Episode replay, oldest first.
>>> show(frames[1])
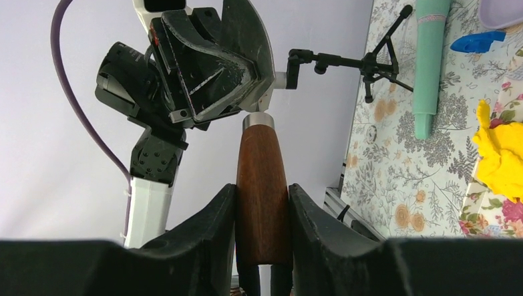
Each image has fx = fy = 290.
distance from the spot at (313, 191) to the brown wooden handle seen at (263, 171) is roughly 728mm
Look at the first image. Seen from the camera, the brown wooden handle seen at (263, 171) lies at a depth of 133mm.
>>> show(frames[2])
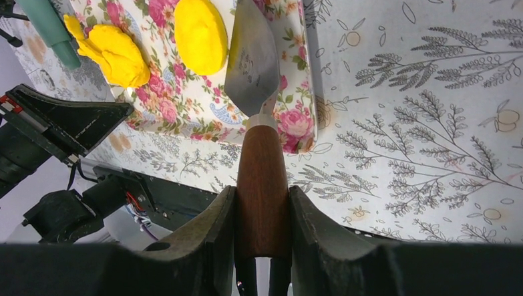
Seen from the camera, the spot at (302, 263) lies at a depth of 76mm.
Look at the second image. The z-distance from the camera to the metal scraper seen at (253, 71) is 197mm.
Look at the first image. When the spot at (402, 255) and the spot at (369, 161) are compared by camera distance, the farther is the spot at (369, 161).
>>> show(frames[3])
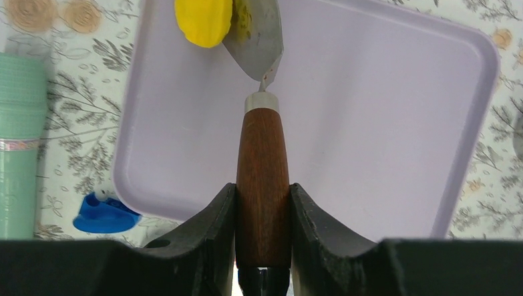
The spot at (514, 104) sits 268mm from the camera.
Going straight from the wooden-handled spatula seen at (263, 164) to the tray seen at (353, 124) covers 152mm.
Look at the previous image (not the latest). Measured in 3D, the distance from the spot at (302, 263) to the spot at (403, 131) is 155mm.
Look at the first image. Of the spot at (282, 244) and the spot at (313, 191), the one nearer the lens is the spot at (282, 244).
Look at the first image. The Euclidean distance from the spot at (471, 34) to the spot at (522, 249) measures 414mm.
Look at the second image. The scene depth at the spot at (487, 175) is 178mm.
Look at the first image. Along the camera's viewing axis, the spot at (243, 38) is 203mm out.
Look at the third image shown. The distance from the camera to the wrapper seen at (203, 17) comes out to 191mm.
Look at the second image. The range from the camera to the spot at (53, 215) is 462mm.
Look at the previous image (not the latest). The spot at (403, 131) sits 197mm from the camera.
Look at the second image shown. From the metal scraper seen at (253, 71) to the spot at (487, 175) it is 165mm.
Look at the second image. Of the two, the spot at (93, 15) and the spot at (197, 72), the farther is the spot at (93, 15).
